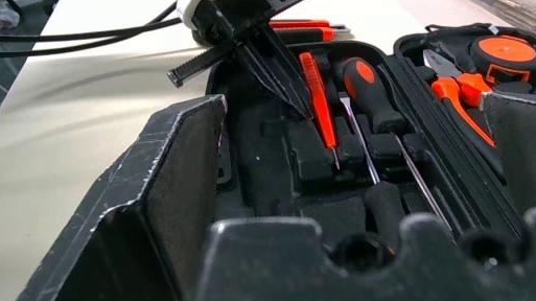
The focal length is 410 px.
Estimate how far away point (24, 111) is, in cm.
31.1
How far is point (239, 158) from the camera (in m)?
0.263
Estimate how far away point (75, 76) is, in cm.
34.9
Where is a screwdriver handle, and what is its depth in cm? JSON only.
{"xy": [365, 87], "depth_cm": 30.5}
